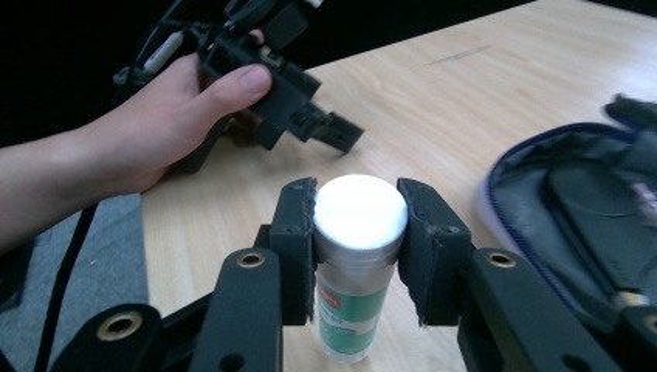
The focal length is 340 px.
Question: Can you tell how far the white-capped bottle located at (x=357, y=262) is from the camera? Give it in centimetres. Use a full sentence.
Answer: The picture puts the white-capped bottle located at (x=357, y=262) at a depth of 8.5cm.

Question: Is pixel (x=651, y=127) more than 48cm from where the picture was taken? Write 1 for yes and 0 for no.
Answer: 0

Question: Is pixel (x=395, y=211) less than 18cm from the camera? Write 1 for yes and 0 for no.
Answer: 1

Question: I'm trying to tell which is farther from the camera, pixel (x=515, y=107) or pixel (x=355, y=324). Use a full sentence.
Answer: From the camera's viewpoint, the farther of pixel (x=515, y=107) and pixel (x=355, y=324) is pixel (x=515, y=107).

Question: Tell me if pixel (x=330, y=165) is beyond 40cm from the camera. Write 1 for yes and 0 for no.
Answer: 0

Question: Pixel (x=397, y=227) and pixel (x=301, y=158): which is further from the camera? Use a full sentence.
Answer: Of pixel (x=397, y=227) and pixel (x=301, y=158), the more remote from the camera is pixel (x=301, y=158).

